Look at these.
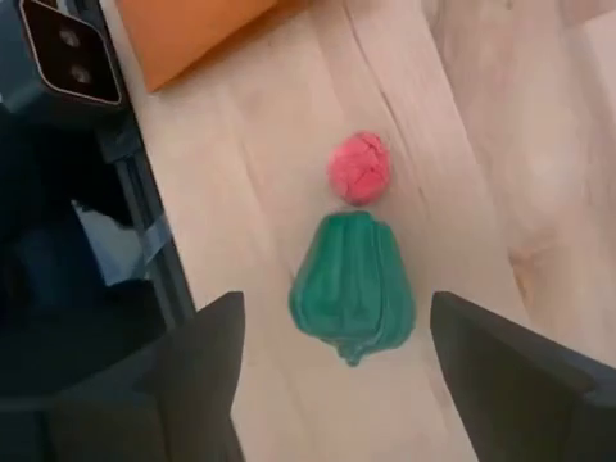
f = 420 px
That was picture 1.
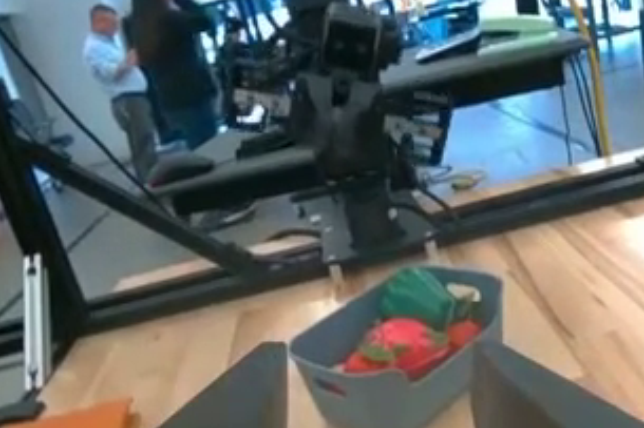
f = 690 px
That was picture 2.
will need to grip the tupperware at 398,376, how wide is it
163 mm
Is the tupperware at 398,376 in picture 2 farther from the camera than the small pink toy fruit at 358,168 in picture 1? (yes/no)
yes
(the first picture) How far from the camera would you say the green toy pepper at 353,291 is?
151 mm
